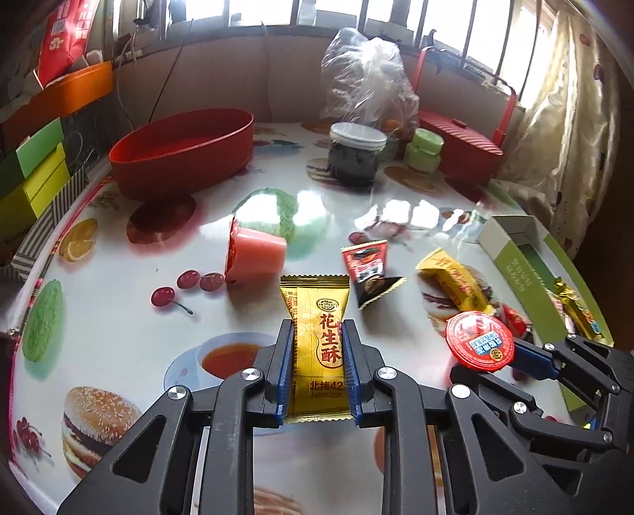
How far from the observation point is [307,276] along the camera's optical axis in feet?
0.452

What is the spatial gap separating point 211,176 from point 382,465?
305 millimetres

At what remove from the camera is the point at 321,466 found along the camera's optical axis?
0.101m

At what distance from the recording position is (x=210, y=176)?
245 millimetres

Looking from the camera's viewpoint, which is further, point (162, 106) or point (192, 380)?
point (162, 106)

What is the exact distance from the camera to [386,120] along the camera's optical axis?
12.85 inches

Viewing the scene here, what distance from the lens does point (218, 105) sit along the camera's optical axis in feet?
1.307

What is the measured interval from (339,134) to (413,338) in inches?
8.97

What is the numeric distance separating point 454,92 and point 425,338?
606 mm

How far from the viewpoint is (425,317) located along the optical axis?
0.172m

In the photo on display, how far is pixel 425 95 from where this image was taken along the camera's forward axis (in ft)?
1.379

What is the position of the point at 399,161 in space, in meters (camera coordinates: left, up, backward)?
(-0.138, 0.171, -0.357)

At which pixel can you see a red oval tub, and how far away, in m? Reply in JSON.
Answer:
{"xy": [182, 153], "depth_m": 0.203}

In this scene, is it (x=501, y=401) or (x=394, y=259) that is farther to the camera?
(x=394, y=259)

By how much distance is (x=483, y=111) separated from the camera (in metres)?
0.452

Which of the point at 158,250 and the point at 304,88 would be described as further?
the point at 304,88

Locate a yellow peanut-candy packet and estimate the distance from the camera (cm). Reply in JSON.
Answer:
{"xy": [317, 336], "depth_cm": 11.0}

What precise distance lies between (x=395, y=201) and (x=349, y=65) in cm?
24.5

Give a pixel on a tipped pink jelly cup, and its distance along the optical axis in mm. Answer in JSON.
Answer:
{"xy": [256, 252], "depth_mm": 159}

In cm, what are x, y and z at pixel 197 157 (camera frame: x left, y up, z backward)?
(12.5, 11.5, -21.7)
